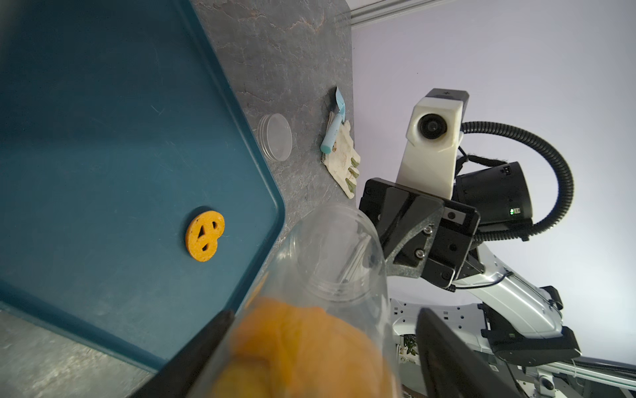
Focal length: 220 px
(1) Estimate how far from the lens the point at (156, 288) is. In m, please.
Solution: About 0.187m.
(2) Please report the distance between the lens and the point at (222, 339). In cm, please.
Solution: About 7.5cm.
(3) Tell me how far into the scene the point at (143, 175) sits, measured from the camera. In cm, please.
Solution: About 17.6cm.
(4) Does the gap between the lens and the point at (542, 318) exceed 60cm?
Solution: No.
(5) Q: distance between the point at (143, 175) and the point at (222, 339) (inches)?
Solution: About 6.3in.
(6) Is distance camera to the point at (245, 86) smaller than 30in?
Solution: Yes.
